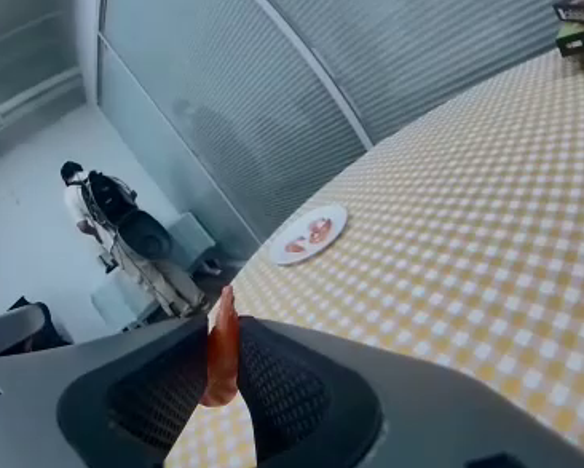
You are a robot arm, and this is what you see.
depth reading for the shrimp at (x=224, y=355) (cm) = 9.7
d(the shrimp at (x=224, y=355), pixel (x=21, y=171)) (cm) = 313.2
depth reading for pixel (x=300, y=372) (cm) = 7.9
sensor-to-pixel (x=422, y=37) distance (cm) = 54.2
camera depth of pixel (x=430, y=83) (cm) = 62.7
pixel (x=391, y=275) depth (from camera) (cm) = 26.0
